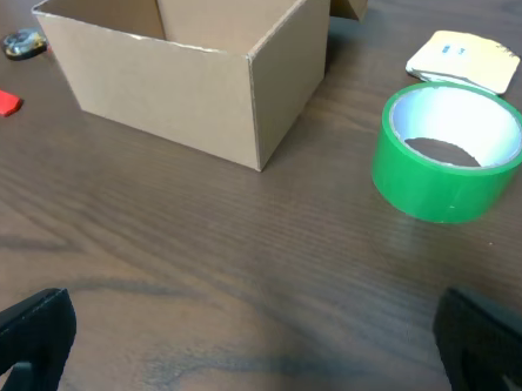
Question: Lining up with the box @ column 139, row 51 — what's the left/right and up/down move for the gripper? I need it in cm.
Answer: left 7.4, then up 4.4

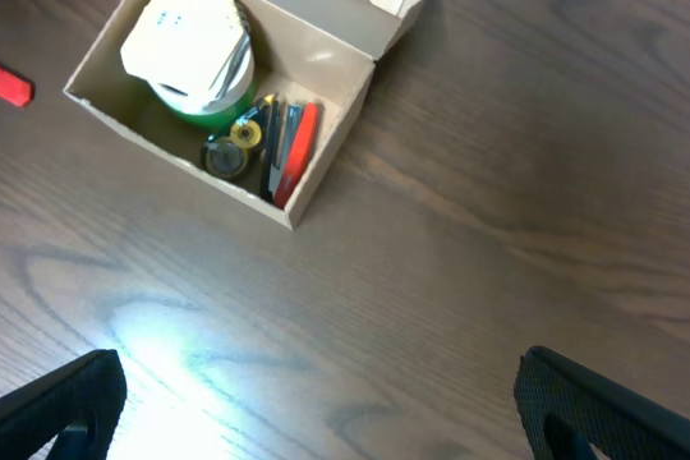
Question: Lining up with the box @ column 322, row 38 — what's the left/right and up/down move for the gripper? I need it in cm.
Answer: right 0.2, then up 7.1

